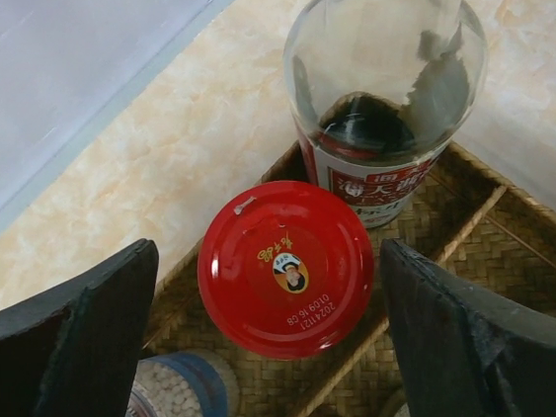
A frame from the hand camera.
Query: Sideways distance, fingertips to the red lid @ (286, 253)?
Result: 0.007 m to the right, roughly.
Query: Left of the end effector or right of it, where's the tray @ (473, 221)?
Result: The tray @ (473, 221)? right.
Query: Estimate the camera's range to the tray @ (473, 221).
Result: 0.223 m or so.
